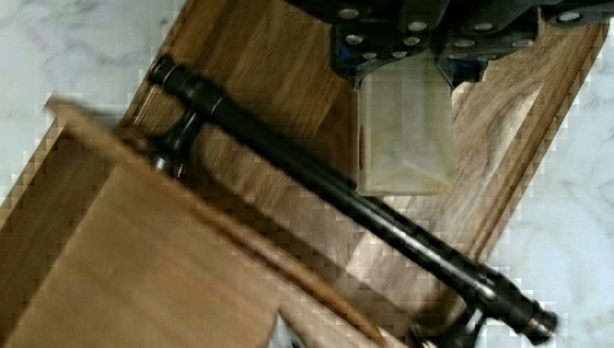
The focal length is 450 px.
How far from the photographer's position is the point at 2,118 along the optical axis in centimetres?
41.6

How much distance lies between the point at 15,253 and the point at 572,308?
1.381 ft

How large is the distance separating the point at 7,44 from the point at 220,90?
260mm

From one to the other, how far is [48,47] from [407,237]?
1.209ft

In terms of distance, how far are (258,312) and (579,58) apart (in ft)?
1.054

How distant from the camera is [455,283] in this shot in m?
0.284

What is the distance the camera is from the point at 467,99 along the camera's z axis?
353mm

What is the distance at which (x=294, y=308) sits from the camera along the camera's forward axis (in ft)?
1.128

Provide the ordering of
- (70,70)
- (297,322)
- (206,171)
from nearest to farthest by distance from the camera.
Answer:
(297,322)
(206,171)
(70,70)

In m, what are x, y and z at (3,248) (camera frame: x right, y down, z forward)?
(-0.214, 0.055, 0.309)

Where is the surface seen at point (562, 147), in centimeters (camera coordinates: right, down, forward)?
(19.8, -1.8, 35.7)

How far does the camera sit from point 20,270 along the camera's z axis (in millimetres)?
342

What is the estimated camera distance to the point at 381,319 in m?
0.318

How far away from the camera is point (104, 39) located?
1.348 feet

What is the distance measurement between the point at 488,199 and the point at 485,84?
90mm

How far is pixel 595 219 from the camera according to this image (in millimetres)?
352

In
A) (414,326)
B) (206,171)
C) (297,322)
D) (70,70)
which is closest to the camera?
(414,326)

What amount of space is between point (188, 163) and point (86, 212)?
0.129 meters

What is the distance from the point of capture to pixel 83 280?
36.8cm

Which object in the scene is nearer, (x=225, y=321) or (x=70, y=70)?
(x=225, y=321)

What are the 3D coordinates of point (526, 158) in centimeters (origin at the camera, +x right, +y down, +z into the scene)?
(16.6, -0.8, 35.0)

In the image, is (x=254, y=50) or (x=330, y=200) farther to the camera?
(x=254, y=50)

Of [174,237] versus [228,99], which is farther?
[174,237]
